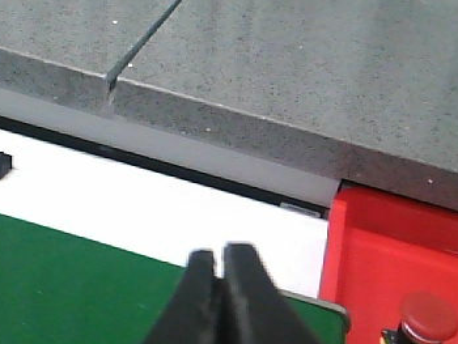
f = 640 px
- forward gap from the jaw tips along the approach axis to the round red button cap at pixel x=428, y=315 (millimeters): 250
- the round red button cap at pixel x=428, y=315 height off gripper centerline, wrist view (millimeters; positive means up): -194
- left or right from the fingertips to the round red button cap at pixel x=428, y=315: right
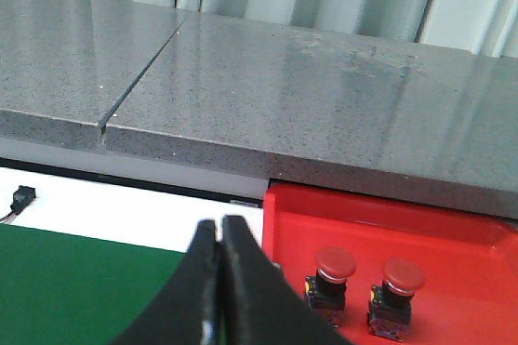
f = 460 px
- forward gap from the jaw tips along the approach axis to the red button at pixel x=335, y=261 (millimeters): 273
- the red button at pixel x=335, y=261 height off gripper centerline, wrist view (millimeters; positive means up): -205
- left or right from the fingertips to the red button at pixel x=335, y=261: right
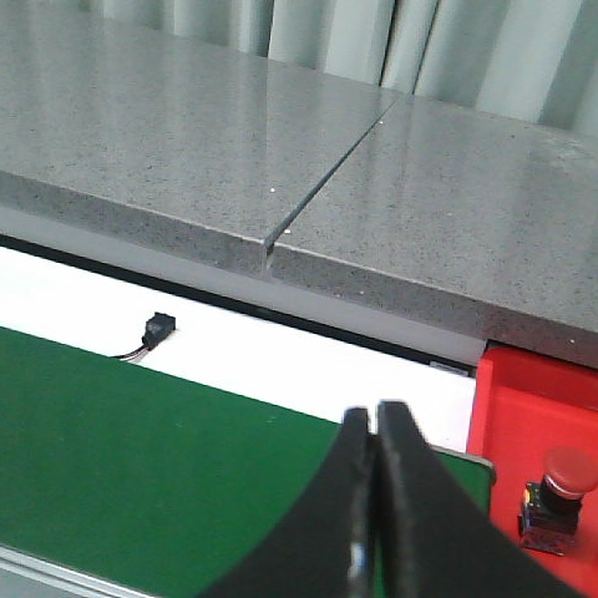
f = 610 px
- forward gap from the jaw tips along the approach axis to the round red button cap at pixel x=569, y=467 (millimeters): 252
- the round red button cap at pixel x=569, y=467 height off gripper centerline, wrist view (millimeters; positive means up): -193
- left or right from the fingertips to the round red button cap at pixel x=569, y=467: right
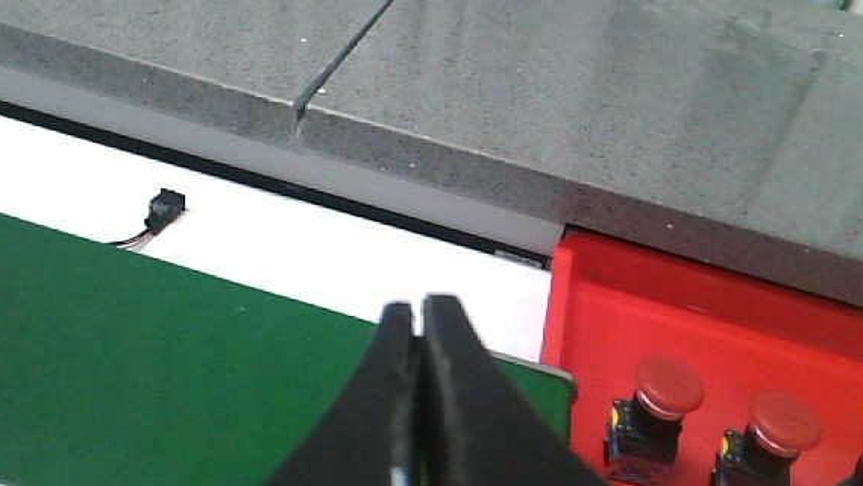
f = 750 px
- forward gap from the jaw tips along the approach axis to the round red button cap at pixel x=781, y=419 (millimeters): 235
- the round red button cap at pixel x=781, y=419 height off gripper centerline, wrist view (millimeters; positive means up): -208
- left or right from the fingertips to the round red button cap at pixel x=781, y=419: right
